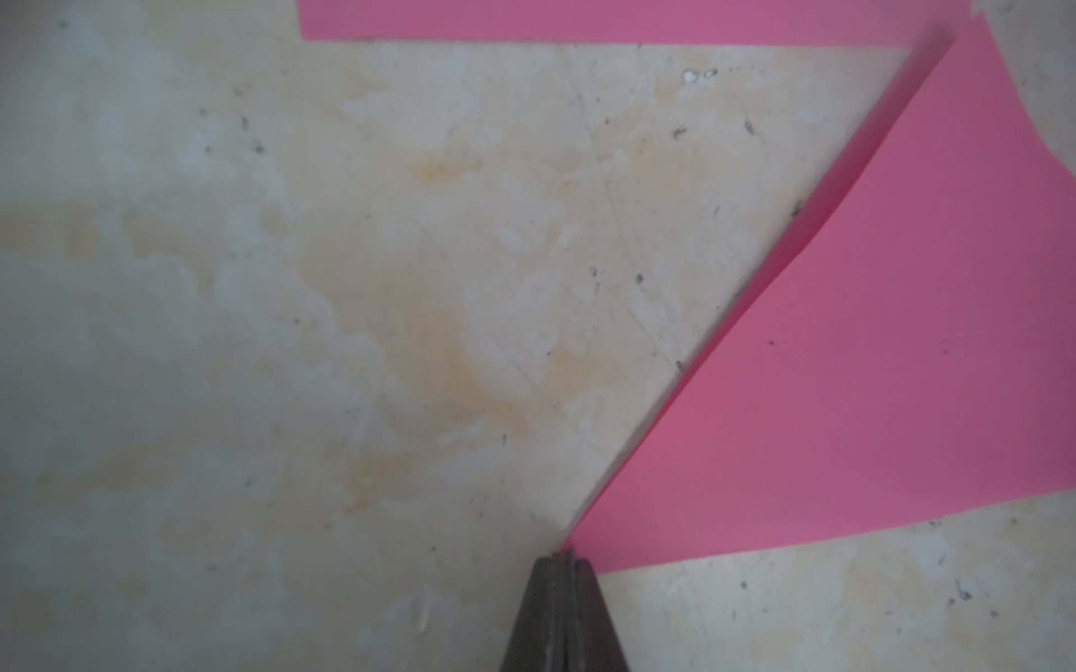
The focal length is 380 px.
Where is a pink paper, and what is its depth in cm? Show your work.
Pixel: (674, 22)
Edge pixels: (300, 22), (965, 22)
Size in pixels = 965 - 300 = 665 px
Real size: about 18.1 cm
Depth = focal length * real size / size in pixels = 380 * 18.1 / 665 = 10.3 cm
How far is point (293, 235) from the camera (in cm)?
8.6
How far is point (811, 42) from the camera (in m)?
0.104
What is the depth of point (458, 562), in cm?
9.0
